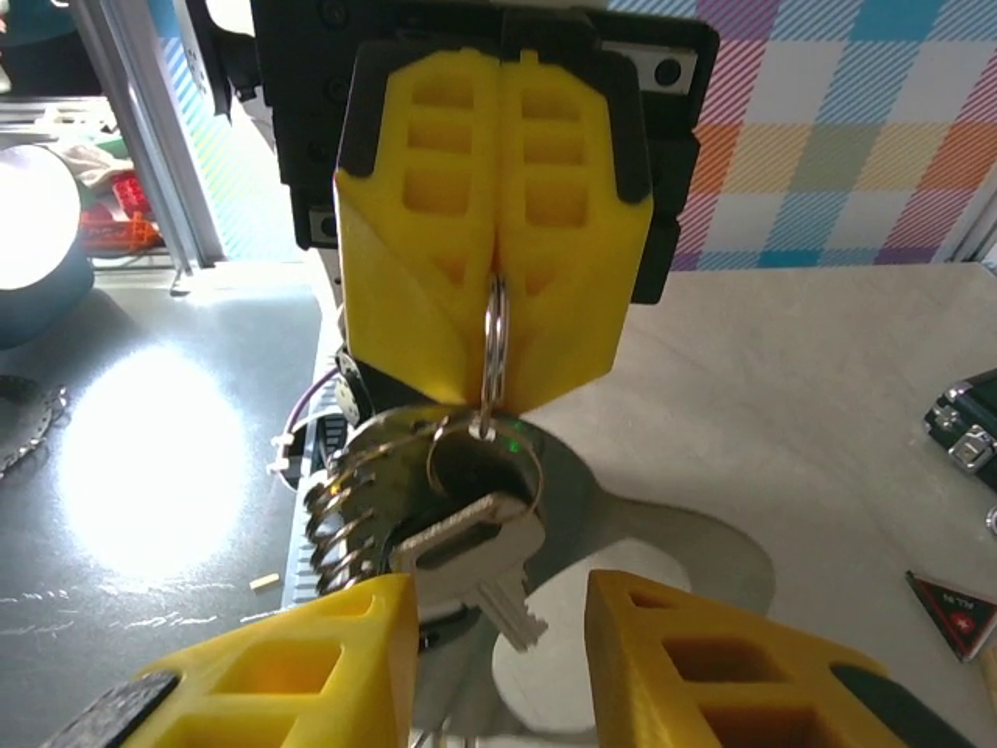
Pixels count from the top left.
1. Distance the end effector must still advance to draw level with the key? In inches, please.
0.5
